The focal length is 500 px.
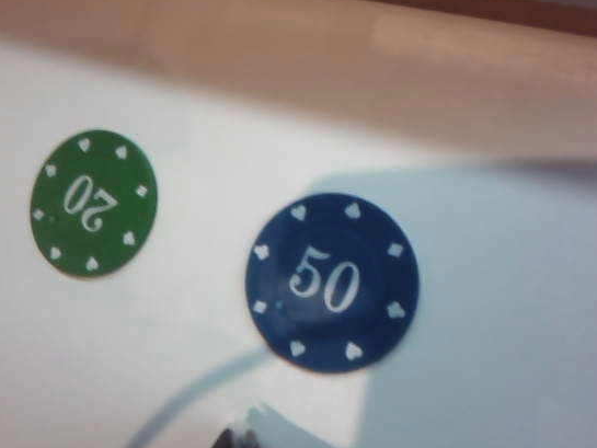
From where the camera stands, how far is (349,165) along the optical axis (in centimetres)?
11.1

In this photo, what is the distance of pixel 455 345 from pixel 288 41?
7.8 cm

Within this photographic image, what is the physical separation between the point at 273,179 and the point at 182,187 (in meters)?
0.024

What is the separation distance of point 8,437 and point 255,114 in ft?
0.351

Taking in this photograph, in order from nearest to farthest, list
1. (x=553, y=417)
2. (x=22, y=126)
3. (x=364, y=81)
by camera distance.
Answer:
1. (x=553, y=417)
2. (x=364, y=81)
3. (x=22, y=126)

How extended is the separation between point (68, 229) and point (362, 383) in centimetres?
8.5

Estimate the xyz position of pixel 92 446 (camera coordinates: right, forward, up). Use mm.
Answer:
(-51, 121, -55)

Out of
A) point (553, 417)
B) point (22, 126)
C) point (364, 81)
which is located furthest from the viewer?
point (22, 126)

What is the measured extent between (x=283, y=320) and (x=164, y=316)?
1.22 inches

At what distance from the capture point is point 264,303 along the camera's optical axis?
112 millimetres

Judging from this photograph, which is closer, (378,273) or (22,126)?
(378,273)

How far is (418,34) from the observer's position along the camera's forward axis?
0.111 meters

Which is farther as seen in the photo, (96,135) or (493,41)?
(96,135)

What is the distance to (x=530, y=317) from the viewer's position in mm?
97

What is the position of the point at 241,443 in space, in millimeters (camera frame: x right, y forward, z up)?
(-13, 110, -49)

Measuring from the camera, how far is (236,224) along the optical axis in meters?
0.118

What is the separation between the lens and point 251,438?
0.110 m

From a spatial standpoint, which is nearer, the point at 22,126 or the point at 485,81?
the point at 485,81

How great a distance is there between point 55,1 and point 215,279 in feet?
0.317

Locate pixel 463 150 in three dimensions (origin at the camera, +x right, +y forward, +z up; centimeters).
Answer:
(3.4, 10.5, 1.5)

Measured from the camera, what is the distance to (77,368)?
0.126 m

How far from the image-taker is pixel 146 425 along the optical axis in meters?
0.118

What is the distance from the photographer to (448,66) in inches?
4.25
